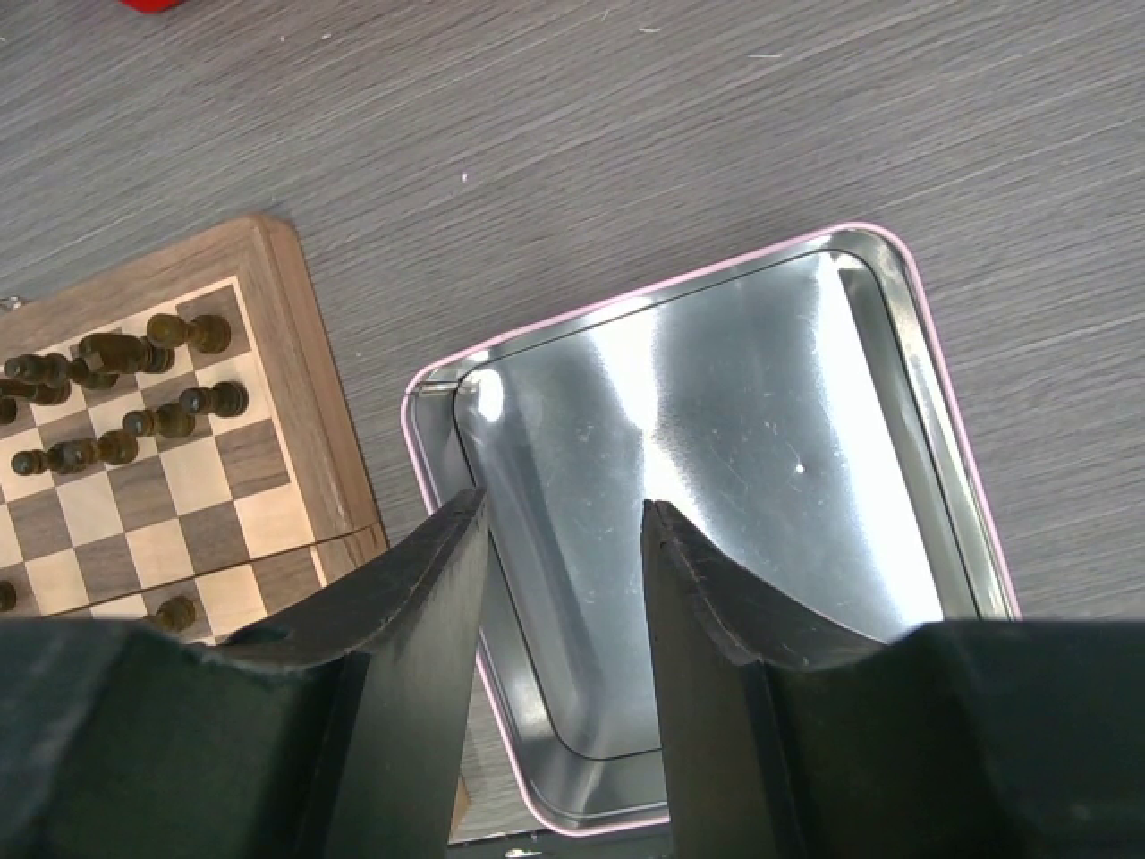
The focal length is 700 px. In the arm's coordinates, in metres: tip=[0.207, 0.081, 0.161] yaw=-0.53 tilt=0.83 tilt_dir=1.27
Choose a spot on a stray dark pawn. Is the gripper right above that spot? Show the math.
Stray dark pawn: at (169, 421)
Where the gripper would land: (653, 448)
Gap right in the image ≈ -0.207 m
Gap up in the image ≈ 0.009 m
Image right, in the arm's axes = (cos(yaw), sin(yaw)) = (cos(-0.53), sin(-0.53)) = (0.863, -0.506)
Image up, in the arm's axes = (-sin(yaw), cos(yaw)) = (0.506, 0.863)
Move = gap right × image right + gap up × image up = -0.207 × (0.863, -0.506) + 0.009 × (0.506, 0.863) = (-0.174, 0.113) m
New position = tip + move = (0.207, 0.081) + (-0.174, 0.113) = (0.033, 0.194) m
Distance to move = √((-0.174)² + 0.113²) = 0.207 m
Lined up (within 0.02 m)? 0.207 ≥ 0.02, so no
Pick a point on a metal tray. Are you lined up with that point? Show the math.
Metal tray: at (764, 389)
Where the gripper would land: (653, 448)
Gap right in the image ≈ 0.045 m
Gap up in the image ≈ 0.025 m
Image right, in the arm's axes = (cos(yaw), sin(yaw)) = (cos(-0.53), sin(-0.53)) = (0.863, -0.506)
Image up, in the arm's axes = (-sin(yaw), cos(yaw)) = (0.506, 0.863)
Move = gap right × image right + gap up × image up = 0.045 × (0.863, -0.506) + 0.025 × (0.506, 0.863) = (0.051, -0.001) m
New position = tip + move = (0.207, 0.081) + (0.051, -0.001) = (0.258, 0.080) m
Distance to move = √(0.051² + (-0.001)²) = 0.051 m
Lined up (within 0.02 m)? 0.051 ≥ 0.02, so no
